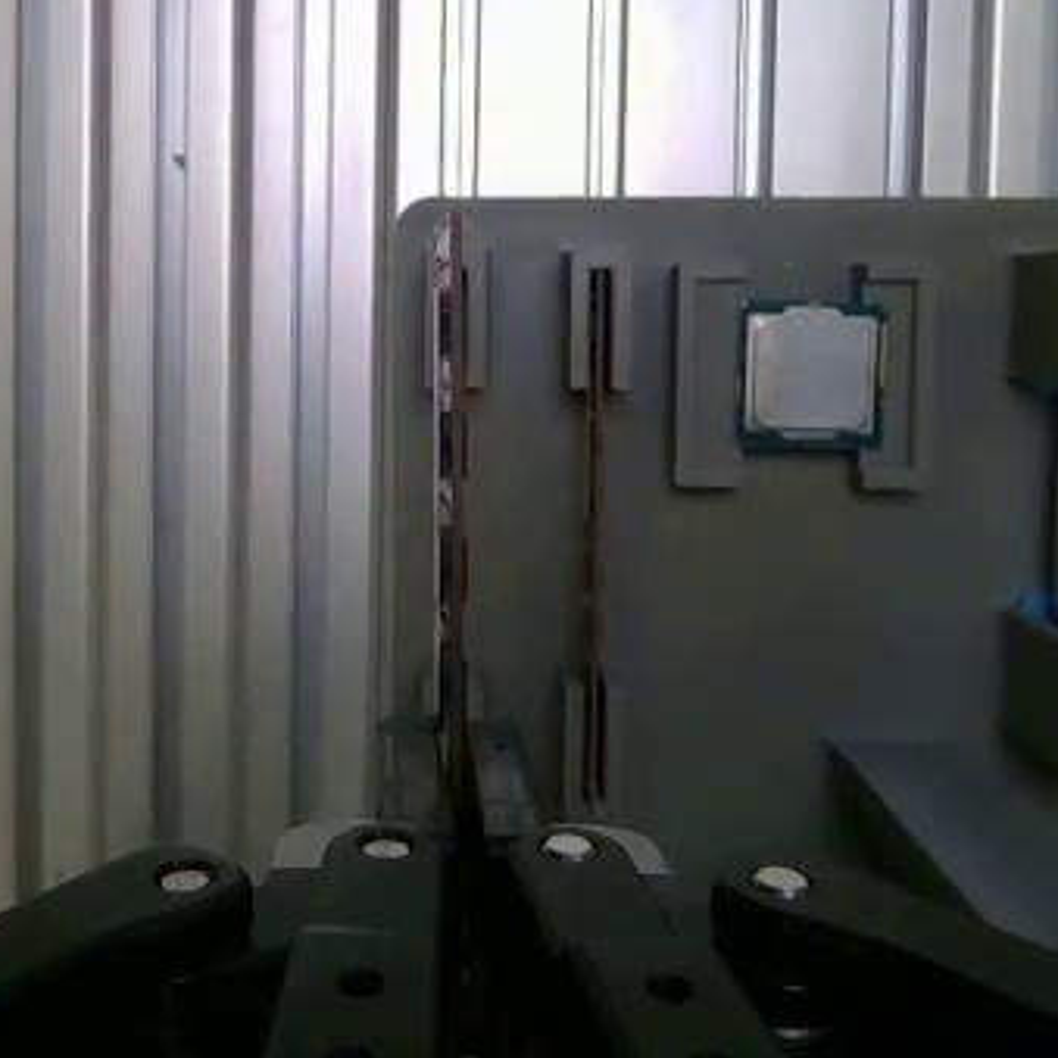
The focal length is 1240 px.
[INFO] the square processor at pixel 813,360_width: 0.034 m
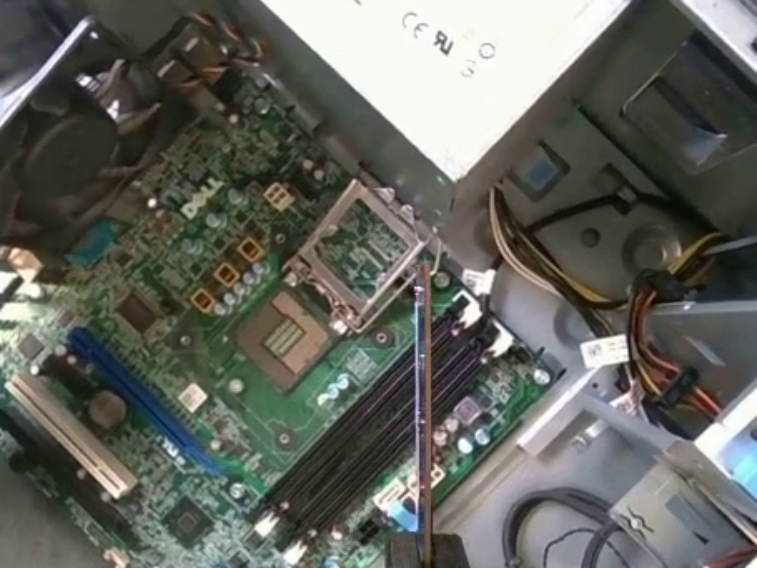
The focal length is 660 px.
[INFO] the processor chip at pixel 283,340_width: 0.041 m
